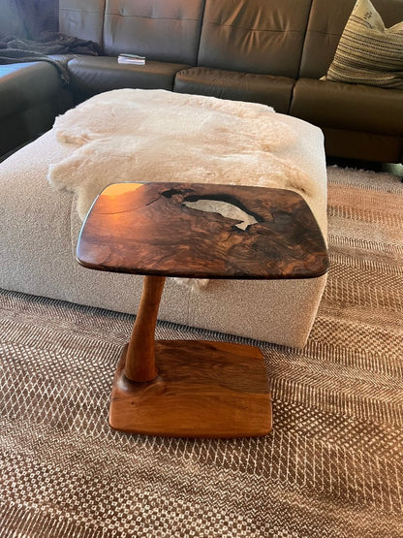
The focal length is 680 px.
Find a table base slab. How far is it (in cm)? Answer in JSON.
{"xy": [195, 393], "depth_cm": 179.9}
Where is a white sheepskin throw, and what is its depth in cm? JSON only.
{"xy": [172, 143], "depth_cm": 212.7}
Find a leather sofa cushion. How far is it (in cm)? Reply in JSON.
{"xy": [118, 75], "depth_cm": 338.1}
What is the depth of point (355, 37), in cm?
326.6
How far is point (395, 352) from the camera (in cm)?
204.4
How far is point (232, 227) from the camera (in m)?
1.53
